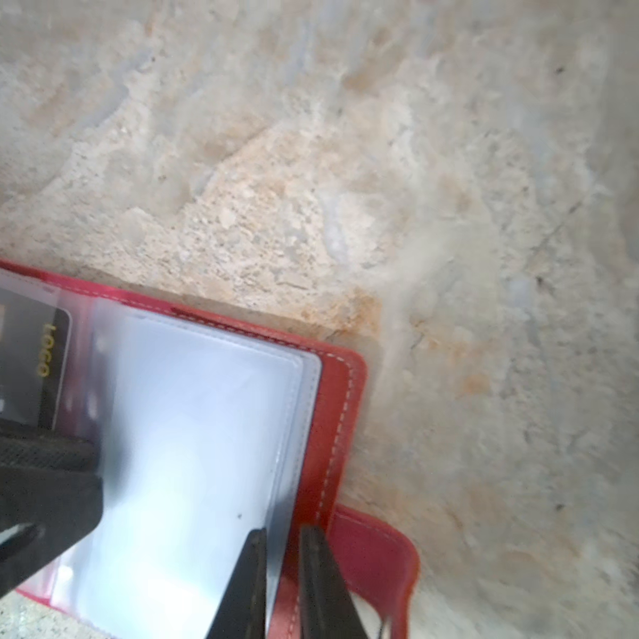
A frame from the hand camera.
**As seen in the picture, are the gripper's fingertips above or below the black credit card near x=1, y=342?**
Below

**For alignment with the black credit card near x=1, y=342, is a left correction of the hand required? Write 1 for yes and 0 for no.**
1

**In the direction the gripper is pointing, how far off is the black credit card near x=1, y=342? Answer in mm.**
Around 47 millimetres

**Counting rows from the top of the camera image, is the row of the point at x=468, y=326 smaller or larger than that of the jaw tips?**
Smaller

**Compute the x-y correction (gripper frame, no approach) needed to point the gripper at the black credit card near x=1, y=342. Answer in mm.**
92 millimetres to the left, 35 millimetres up

